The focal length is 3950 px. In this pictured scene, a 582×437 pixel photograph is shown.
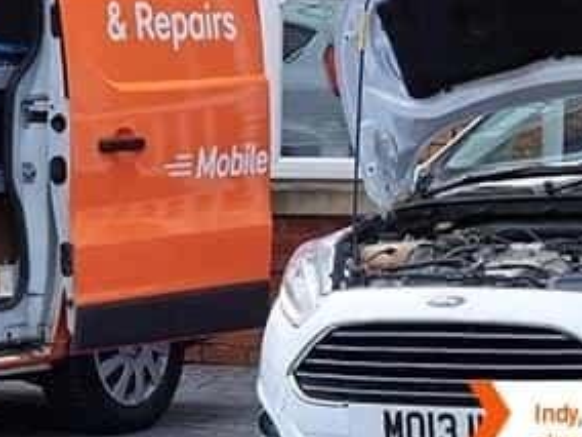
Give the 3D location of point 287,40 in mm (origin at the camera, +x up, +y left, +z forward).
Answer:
(711, 14, 15886)

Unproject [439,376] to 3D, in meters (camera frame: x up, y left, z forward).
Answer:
(-0.35, -0.33, 8.93)

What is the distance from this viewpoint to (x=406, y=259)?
9.28m

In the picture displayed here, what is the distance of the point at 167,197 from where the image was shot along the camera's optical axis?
12.9m

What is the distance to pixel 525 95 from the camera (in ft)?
32.7

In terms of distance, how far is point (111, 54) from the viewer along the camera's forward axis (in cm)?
1266

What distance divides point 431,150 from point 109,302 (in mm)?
2448

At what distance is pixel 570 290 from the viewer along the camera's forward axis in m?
8.84

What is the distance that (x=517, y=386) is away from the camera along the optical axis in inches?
345

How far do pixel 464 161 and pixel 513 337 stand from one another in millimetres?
1522

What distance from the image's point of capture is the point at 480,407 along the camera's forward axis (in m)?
8.84

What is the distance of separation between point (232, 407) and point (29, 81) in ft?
7.47

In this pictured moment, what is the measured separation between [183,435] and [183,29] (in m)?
1.37

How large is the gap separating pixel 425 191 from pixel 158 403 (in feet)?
11.6

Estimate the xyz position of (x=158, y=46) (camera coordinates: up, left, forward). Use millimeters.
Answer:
(562, 430, 12947)

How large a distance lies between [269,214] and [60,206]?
1329mm

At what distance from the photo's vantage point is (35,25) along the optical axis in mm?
12515

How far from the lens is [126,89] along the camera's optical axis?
12698 millimetres
